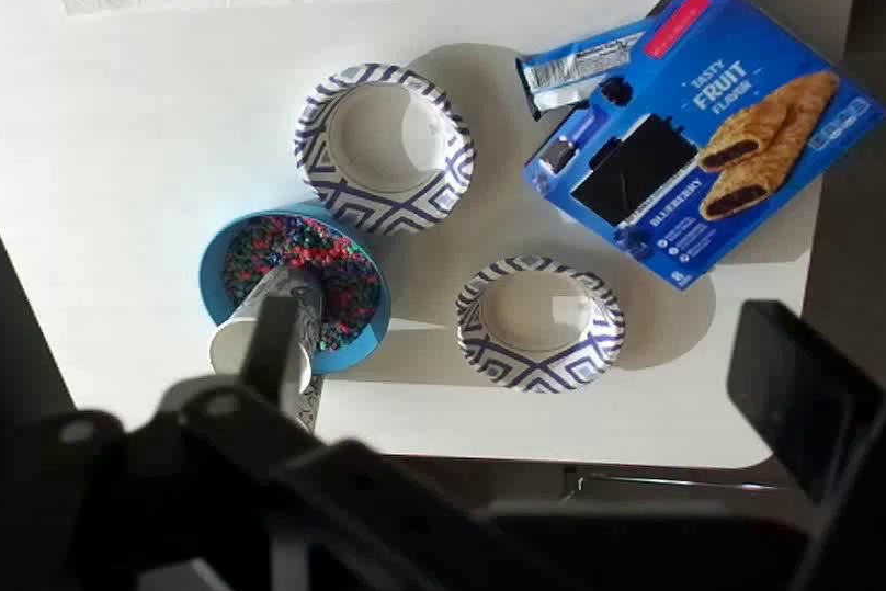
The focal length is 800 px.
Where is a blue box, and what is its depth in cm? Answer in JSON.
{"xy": [697, 129], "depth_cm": 57.8}
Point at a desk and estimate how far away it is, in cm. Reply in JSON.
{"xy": [149, 146], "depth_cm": 73.3}
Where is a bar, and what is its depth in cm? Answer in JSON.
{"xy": [581, 67], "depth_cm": 59.1}
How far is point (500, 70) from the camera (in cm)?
62.9
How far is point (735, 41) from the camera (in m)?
0.543
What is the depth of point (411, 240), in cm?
72.9
